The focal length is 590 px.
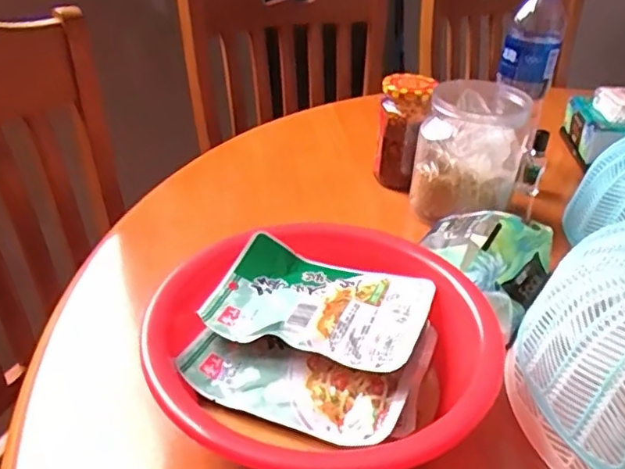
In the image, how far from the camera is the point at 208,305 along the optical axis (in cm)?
42.6

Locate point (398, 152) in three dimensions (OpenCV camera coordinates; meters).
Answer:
(0.103, -0.097, 0.697)

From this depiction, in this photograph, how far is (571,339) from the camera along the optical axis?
1.252 ft

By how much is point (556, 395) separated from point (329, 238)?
207mm

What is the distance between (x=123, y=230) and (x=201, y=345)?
0.898 feet

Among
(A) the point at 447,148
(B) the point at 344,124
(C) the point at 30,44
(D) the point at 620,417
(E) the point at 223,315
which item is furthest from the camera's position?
(B) the point at 344,124

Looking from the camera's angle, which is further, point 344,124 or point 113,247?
point 344,124

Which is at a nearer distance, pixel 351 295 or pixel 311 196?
pixel 351 295

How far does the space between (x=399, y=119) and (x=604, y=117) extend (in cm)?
30.8

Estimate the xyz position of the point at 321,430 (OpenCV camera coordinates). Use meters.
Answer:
(0.006, 0.120, 0.361)

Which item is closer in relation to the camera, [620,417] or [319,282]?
[620,417]

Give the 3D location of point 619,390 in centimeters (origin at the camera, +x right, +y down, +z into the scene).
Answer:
(18.3, 9.3, 34.7)

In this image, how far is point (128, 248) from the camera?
0.64 m

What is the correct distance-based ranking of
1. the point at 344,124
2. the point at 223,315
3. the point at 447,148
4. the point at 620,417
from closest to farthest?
the point at 620,417 → the point at 223,315 → the point at 447,148 → the point at 344,124

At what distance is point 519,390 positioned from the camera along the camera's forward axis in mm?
426

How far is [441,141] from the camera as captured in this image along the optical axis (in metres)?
0.61

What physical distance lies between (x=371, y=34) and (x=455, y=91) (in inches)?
25.88

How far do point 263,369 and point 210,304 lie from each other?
0.213 ft

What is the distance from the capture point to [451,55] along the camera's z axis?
136.7 cm

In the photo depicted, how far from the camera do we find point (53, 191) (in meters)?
0.79

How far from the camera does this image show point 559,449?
0.38 meters

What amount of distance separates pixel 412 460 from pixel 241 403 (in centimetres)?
12.0

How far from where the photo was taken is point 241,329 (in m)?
0.41
